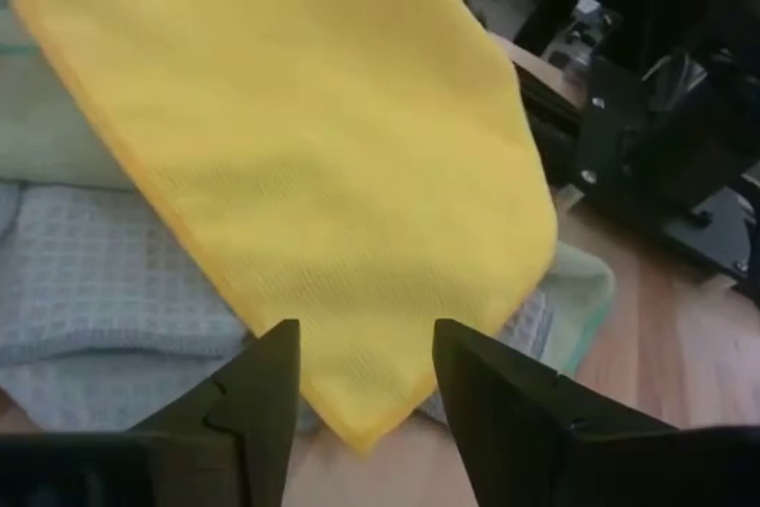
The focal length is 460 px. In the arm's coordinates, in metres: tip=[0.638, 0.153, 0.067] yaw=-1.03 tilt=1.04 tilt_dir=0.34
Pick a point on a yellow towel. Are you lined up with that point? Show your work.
Yellow towel: at (308, 121)
Where the gripper would land if lowered straight down: (307, 399)
Gap right in the image: about -0.012 m
Gap up in the image: about 0.092 m
Image right, in the arm's axes = (cos(yaw), sin(yaw)) = (cos(-1.03), sin(-1.03)) = (0.515, -0.857)
Image up, in the arm's axes = (-sin(yaw), cos(yaw)) = (0.857, 0.515)
Move = gap right * image right + gap up * image up = -0.012 * (0.515, -0.857) + 0.092 * (0.857, 0.515) = (0.073, 0.058) m
New position = tip + move = (0.638, 0.153) + (0.073, 0.058) = (0.711, 0.211) m
Length of the move = sqrt(0.073^2 + 0.058^2) = 0.093 m
Lined up (within 0.02 m)? 0.093 >= 0.02, so no
